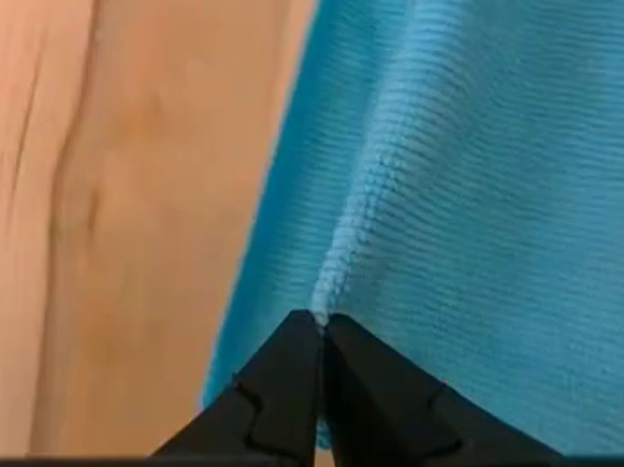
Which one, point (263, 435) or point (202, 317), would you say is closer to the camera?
point (263, 435)

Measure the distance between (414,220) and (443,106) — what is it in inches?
1.01

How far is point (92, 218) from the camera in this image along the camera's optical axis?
0.15 metres

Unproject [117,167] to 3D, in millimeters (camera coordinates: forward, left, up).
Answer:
(154, 53, 18)

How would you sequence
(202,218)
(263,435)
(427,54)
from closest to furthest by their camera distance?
1. (263,435)
2. (427,54)
3. (202,218)

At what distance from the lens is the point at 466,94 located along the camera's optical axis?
133 mm

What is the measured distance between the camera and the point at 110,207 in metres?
0.15

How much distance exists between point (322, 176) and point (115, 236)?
5.7cm

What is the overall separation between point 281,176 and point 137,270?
0.04 meters

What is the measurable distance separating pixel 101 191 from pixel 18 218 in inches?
0.98

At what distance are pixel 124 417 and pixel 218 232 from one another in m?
0.05

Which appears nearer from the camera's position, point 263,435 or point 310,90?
point 263,435

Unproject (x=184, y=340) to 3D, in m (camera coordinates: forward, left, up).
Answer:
(0.148, 0.033, -0.028)

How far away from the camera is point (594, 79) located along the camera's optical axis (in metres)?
0.14

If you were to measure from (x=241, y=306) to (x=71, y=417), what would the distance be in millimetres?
55

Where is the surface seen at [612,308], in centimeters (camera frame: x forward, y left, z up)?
(13.3, -6.6, -1.7)

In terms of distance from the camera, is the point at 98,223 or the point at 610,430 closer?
the point at 610,430

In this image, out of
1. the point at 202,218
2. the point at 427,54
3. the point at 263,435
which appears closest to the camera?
the point at 263,435

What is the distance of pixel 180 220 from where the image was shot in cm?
15.1

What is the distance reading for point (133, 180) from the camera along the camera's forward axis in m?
0.15

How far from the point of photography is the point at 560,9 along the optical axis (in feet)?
0.47

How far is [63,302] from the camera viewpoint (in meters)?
0.15

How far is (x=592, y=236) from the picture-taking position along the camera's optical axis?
13.6 centimetres
